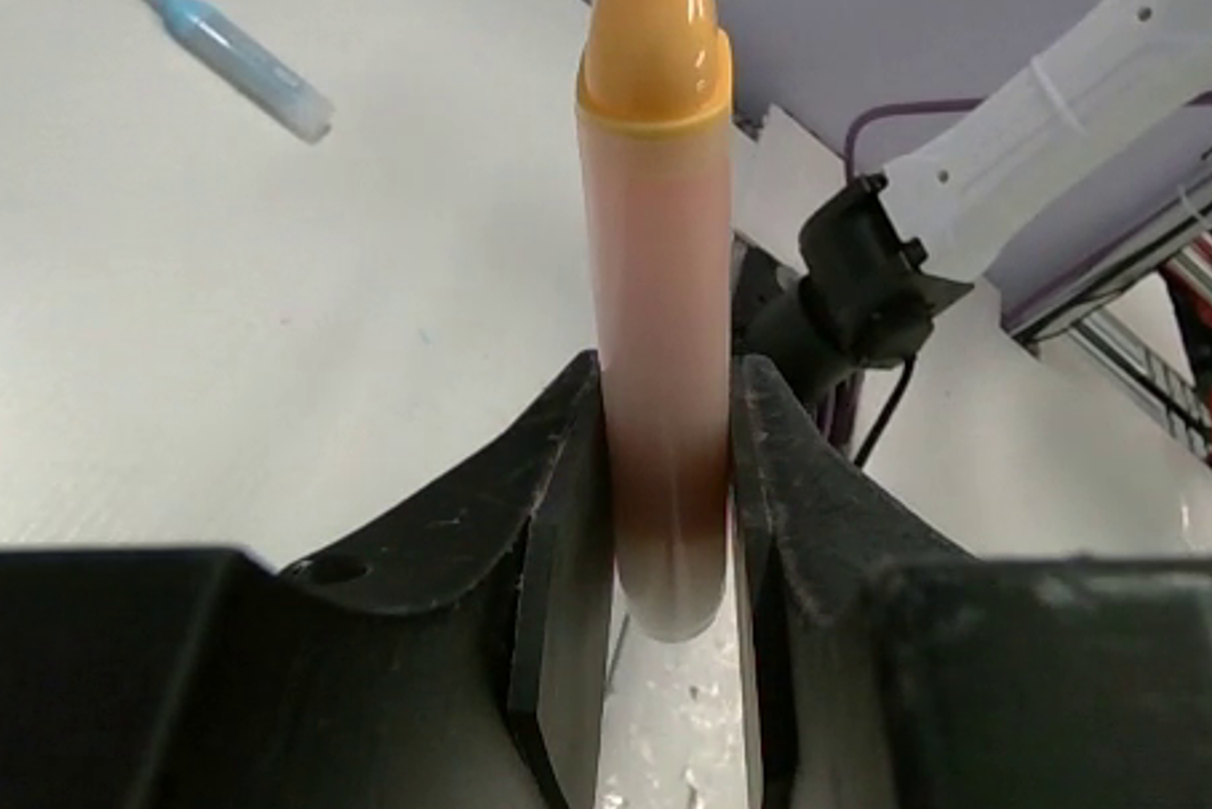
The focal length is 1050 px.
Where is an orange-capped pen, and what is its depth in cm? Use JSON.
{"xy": [658, 57], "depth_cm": 8.9}
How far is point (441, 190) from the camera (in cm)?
55.6
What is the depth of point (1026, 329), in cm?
92.5
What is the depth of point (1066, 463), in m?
0.85
